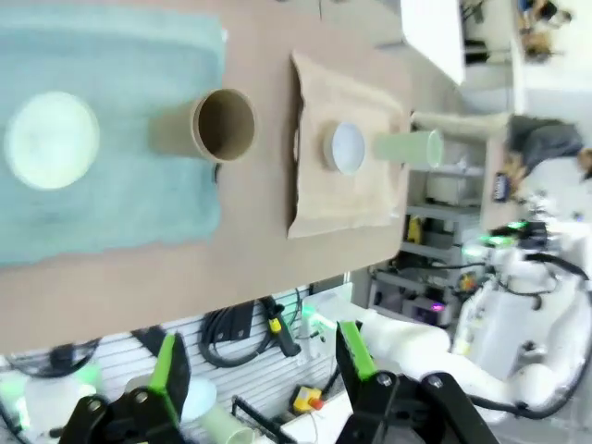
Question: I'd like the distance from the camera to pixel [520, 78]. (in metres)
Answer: Close to 2.63 meters.

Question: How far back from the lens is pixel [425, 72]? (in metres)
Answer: That's 2.91 meters.

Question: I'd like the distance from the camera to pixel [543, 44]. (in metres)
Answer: Maybe 2.54 meters.

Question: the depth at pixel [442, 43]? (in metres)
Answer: Close to 1.11 meters.

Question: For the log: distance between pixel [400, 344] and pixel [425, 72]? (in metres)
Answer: 3.02 meters

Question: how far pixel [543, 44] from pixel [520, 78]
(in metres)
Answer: Just about 0.68 meters.

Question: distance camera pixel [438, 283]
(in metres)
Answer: I'd say 2.34 meters.

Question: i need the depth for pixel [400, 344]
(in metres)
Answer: Close to 0.79 meters.

